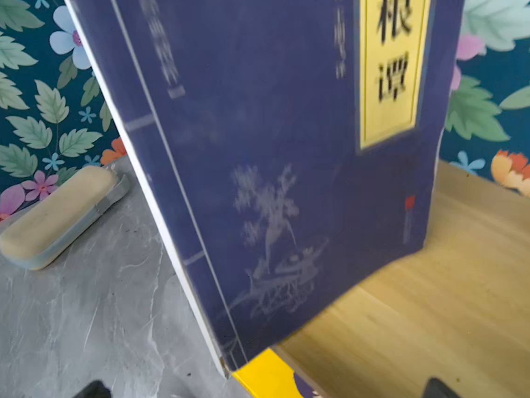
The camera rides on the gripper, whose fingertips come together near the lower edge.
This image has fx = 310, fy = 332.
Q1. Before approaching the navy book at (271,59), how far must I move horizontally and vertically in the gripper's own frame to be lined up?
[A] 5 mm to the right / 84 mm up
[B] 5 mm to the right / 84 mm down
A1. A

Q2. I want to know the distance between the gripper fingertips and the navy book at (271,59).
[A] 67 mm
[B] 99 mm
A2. B

